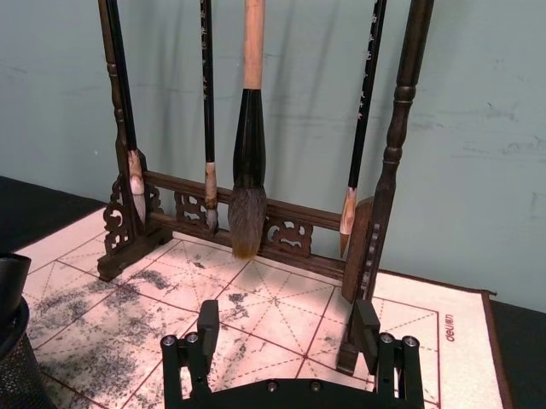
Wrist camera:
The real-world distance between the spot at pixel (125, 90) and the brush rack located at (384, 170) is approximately 0.243m.
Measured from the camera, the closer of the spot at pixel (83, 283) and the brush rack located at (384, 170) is the brush rack located at (384, 170).
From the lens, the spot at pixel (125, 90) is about 0.310m away.
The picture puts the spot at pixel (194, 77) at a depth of 0.410m.
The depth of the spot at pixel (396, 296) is 0.341m.
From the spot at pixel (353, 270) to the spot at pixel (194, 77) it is 0.299m.
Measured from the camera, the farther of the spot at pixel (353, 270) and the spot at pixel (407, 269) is the spot at pixel (407, 269).
